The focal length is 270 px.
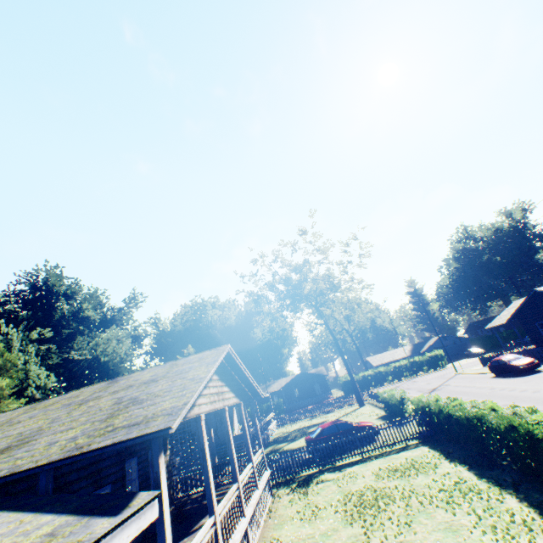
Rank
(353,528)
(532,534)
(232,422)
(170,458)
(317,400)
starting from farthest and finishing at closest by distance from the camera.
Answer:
(317,400)
(232,422)
(170,458)
(353,528)
(532,534)

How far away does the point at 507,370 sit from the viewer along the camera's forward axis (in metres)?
25.3

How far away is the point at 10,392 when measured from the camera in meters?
24.9

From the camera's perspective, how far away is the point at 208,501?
726 centimetres

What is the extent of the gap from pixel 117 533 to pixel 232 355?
7.62m

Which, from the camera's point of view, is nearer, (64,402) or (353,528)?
(353,528)

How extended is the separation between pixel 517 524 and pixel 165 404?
9269mm

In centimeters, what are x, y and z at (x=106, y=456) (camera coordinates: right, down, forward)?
(-552, 617, 908)

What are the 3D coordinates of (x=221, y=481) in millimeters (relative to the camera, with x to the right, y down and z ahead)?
(-2365, 9837, 12719)

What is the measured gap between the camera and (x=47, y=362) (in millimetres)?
33000

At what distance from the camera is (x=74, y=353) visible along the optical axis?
113 ft

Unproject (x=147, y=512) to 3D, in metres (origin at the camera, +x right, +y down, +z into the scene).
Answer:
(-2.14, 4.14, 4.68)

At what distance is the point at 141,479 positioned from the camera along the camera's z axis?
39.2ft

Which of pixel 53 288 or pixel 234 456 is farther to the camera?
pixel 53 288

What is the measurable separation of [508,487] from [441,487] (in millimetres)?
1996

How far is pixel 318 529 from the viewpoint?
9.25 m

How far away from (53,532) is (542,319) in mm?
39954

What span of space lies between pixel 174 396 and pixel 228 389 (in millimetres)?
4953

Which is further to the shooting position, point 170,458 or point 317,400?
point 317,400

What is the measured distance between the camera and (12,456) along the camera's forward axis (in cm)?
615

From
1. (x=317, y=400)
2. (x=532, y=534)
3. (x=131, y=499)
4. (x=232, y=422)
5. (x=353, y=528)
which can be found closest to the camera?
(x=131, y=499)

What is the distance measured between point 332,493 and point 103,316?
44.6 m

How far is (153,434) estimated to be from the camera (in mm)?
5258
